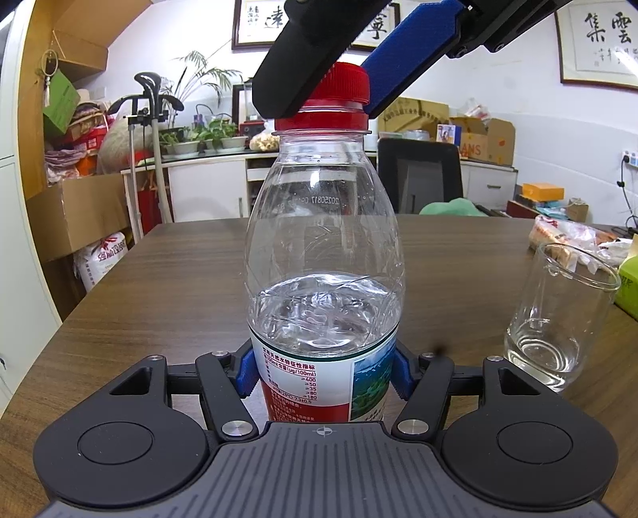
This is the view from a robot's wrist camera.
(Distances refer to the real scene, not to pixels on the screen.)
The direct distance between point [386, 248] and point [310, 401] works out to 7 cm.
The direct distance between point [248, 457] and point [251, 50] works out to 219 cm.
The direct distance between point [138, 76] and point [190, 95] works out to 68 cm.
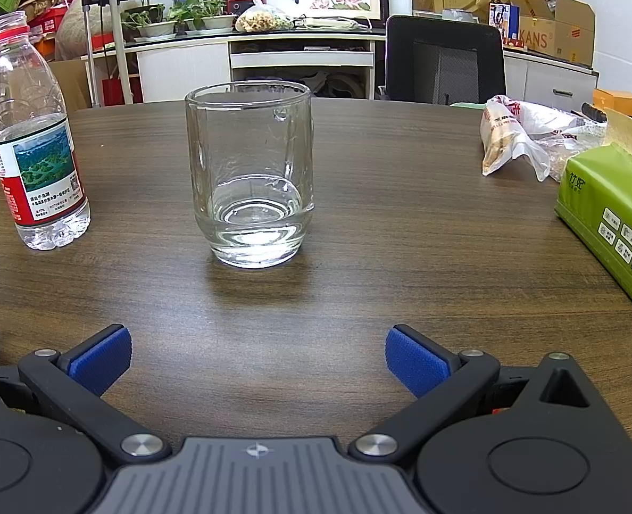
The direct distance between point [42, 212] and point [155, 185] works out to 12 cm.
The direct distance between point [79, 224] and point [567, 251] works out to 37 cm.
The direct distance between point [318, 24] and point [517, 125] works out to 136 cm.
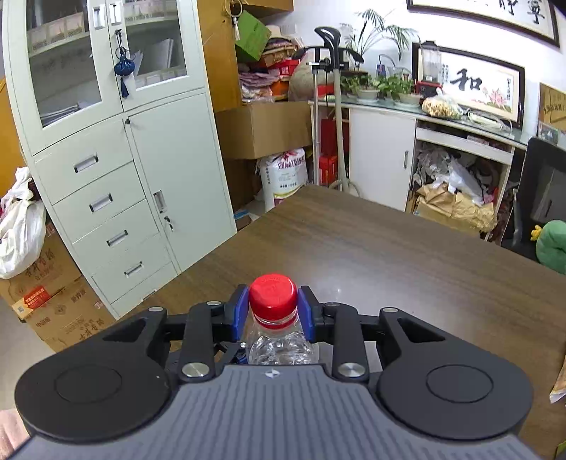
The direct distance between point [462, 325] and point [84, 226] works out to 117 cm.
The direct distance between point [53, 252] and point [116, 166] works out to 45 cm.
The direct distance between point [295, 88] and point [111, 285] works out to 170 cm.
